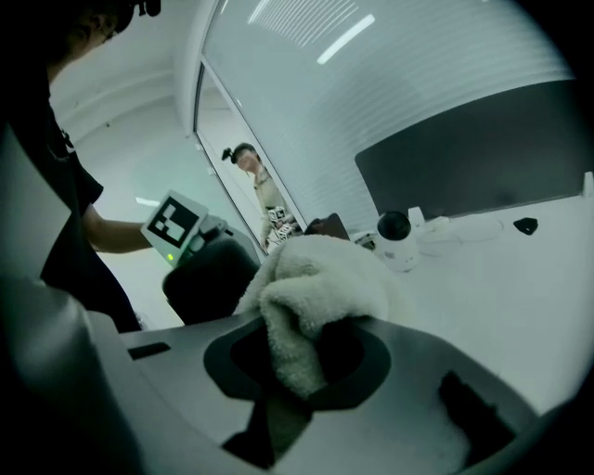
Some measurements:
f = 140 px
[request] What is the distance between the camera and pixel (328,286)? I need it in centimeters. Roughly is fine.
[reply] I'd estimate 7 cm.
[request] Length of the straight line joining pixel (303,111) and pixel (292,322)? I need it in centimeters. Roughly is fine.
[reply] 61 cm
[request] How far away does pixel (292,322) sit from the point where this was shot? I need it in centimeters. Roughly is fine.
[reply] Estimated at 7 cm.
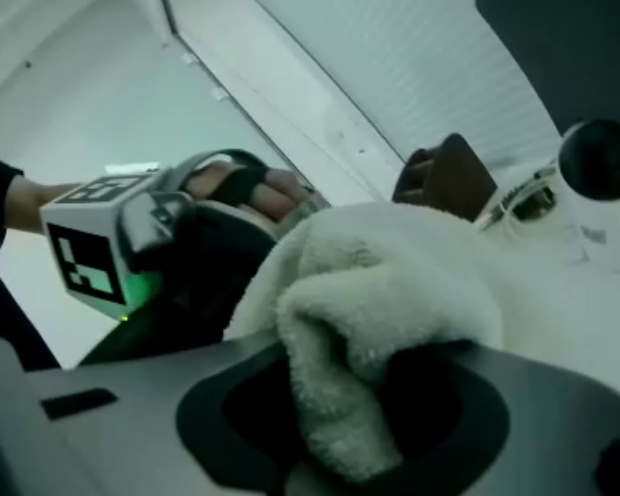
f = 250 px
[request] What is the distance between the camera and pixel (394,81)? I need it in centimeters. Roughly is fine.
[reply] I'd estimate 41 cm.
[request] Length of the straight line joining pixel (399,159) and pixel (394,81)? I need it in centimeters. Roughly is fine.
[reply] 21 cm
[request] How far away does pixel (415,83) sit from the point where this was shot? I need it in centimeters. Roughly is fine.
[reply] Estimated at 38 cm.
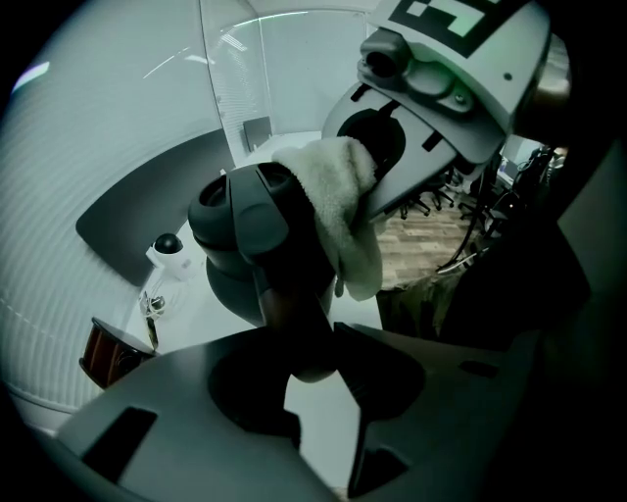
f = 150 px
[request] What is the distance between the camera and pixel (417,156)? I need it in centimeters. Roughly is fine.
[reply] I'd estimate 7 cm.
[request] Length of the straight line joining pixel (252,135) and pixel (338,231)? I need it in centimeters. Roughly is fine.
[reply] 135 cm
[request] How far away does pixel (338,231) sit from the point where this was shot? I need it in centimeters. Roughly is fine.
[reply] Estimated at 8 cm.
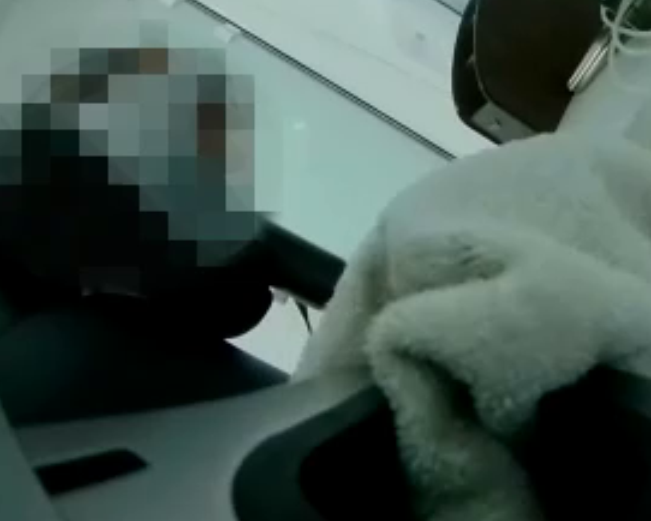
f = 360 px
[request] What is the distance between the camera and pixel (498,114)? I need it in centimeters. Roughly is fine.
[reply] I'd estimate 26 cm.
[request] Length of the straight line joining pixel (649,25) and pixel (402,34)? I need it in centimeters. Roughly is fine.
[reply] 179 cm
[request] How far away does pixel (620,330) sit from the point where this was shot? I need it in centimeters. Roughly is fine.
[reply] Estimated at 7 cm.
